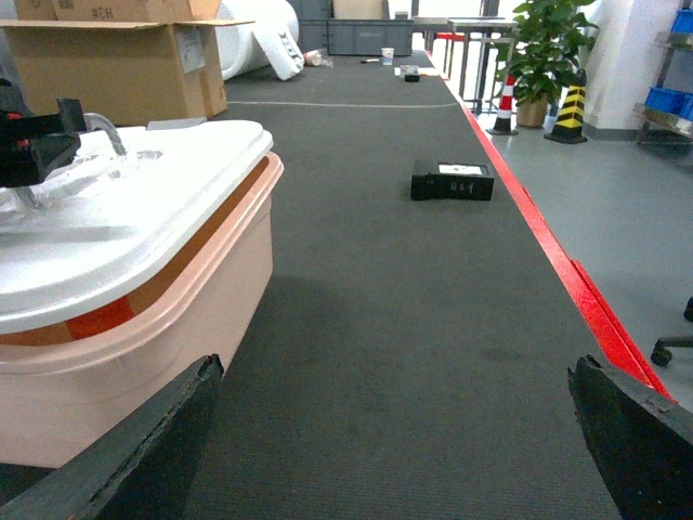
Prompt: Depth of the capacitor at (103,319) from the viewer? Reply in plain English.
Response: I'd estimate 21.2 cm.

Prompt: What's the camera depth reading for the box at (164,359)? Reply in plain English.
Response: The depth is 25.3 cm.

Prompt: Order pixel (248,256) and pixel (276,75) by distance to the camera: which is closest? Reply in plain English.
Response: It looks like pixel (248,256) is nearer.

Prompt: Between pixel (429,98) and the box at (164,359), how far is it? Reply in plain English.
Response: Around 150.9 cm.

